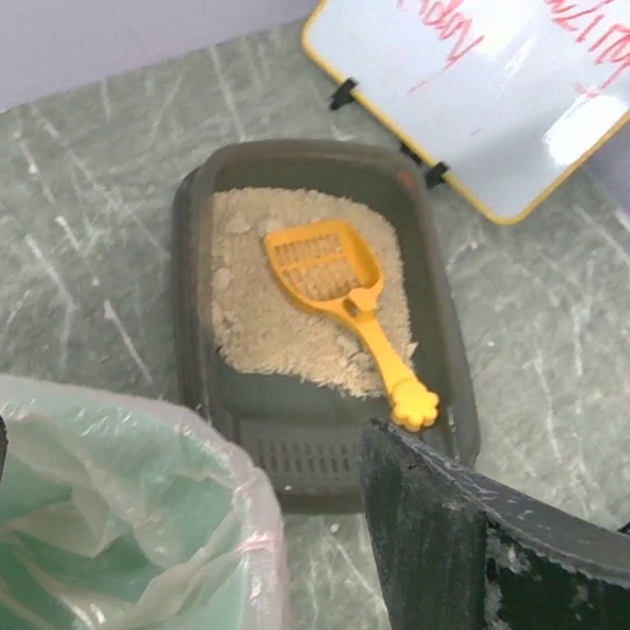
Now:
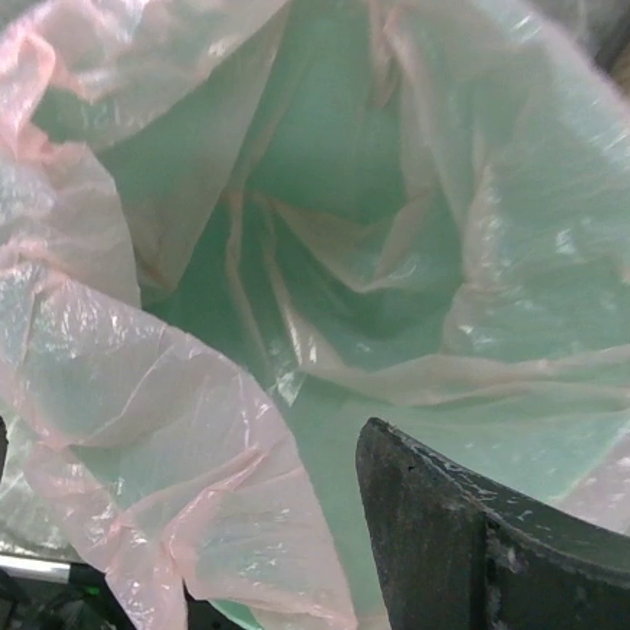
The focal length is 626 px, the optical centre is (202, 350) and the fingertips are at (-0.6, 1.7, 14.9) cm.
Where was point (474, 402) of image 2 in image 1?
[193, 596]
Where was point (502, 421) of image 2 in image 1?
[205, 604]
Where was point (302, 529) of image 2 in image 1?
out of view
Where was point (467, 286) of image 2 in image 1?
[133, 527]
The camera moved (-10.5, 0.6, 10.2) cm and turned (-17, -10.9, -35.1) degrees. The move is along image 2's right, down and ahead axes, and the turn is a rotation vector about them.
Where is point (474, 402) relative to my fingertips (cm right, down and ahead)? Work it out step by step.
Same point in image 1: (193, 596)
Lens distortion: small
Corrected for the turn = (193, 596) rotated by (17, 10.9, 35.1) degrees = (225, 397)
Disparity in x = 225 - 474 = -249 px
Pixels from centre = 225 - 202 = 23 px
Depth = (focal length · move right - pixels from centre · move ahead) / disparity = (626 · (-10.5) - 23 · 10.2) / (-249) = (-6573 - 234.6) / (-249) = -6807.6 / (-249) = 27.3 cm
Right of the camera = (x - centre x) · depth / focal length = (474 - 202) · 27.3 / 626 = 11.9 cm
Down from the camera = (y - centre y) · depth / focal length = (402 - 350) · 27.3 / 626 = 2.3 cm
From the fingertips = (right, down, depth) - fingertips = (11.9, 2.3, 27.3) - (-0.6, 1.7, 14.9) = (12.5, 0.6, 12.4) cm
Is that point where the fingertips would close? no
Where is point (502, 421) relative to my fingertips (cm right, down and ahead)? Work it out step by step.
Same point in image 1: (205, 604)
Lens distortion: small
Corrected for the turn = (205, 604) rotated by (17, 10.9, 35.1) degrees = (230, 409)
Disparity in x = 230 - 502 = -272 px
Pixels from centre = 230 - 202 = 28 px
Depth = (focal length · move right - pixels from centre · move ahead) / disparity = (626 · (-10.5) - 28 · 10.2) / (-272) = (-6573 - 285.6) / (-272) = -6858.6 / (-272) = 25.2 cm
Right of the camera = (x - centre x) · depth / focal length = (502 - 202) · 25.2 / 626 = 12.1 cm
Down from the camera = (y - centre y) · depth / focal length = (421 - 350) · 25.2 / 626 = 2.9 cm
From the fingertips = (right, down, depth) - fingertips = (12.1, 2.9, 25.2) - (-0.6, 1.7, 14.9) = (12.7, 1.2, 10.3) cm
Is that point where the fingertips would close? no
